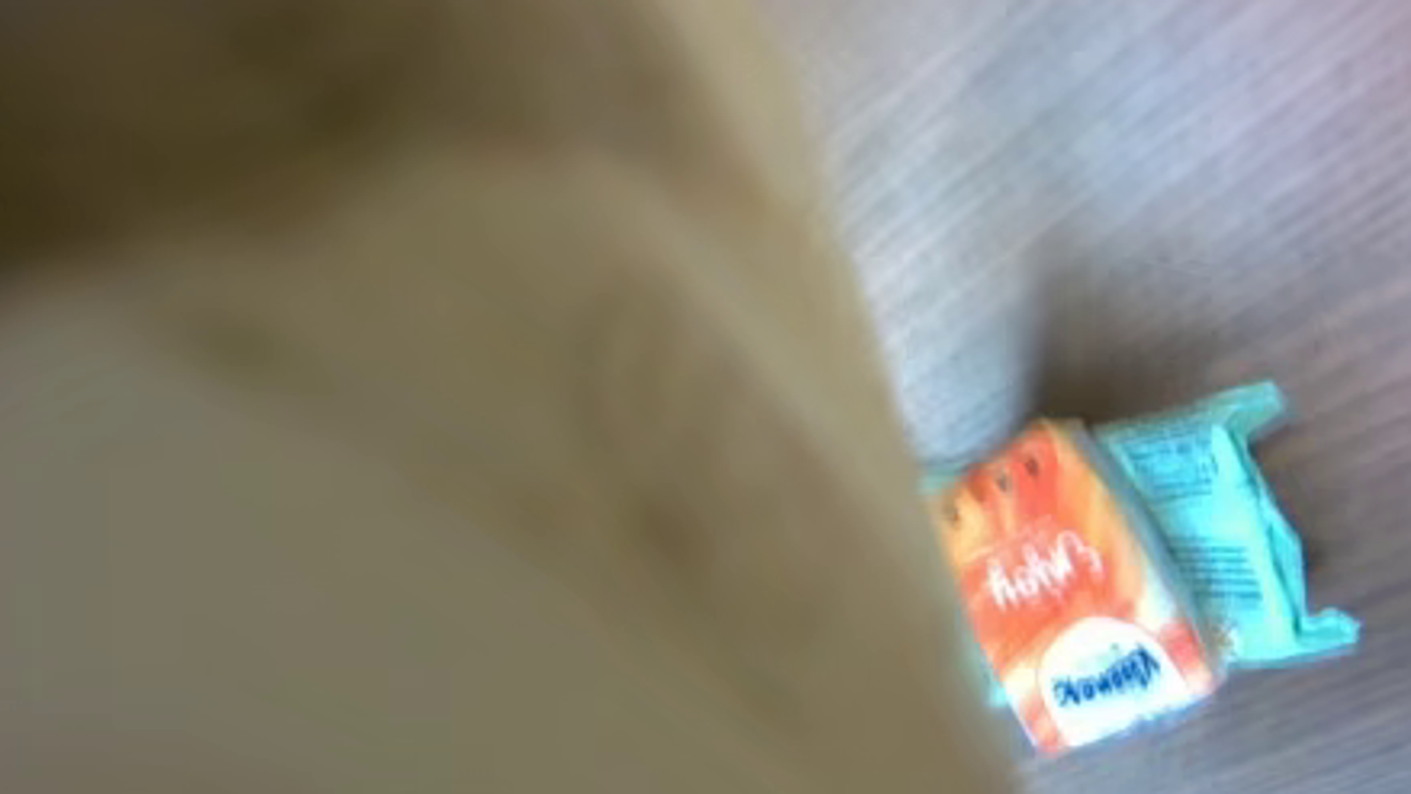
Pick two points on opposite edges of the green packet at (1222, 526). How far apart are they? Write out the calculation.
True size ≈ 7.1 cm
Edges: (1184, 405), (1268, 668)
Apparent size = √((1268 - 1184)² + (668 - 405)²) = 276 px
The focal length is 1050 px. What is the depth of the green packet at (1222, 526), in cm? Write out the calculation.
Depth = focal length × true size / apparent size = 1050 × 7.1 / 276 = 27.0 cm
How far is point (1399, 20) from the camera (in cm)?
26.4
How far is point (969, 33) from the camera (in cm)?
32.3
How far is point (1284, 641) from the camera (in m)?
0.265
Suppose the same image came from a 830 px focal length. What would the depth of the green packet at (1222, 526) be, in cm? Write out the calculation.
Depth = focal length × true size / apparent size = 830 × 7.1 / 276 = 21.4 cm
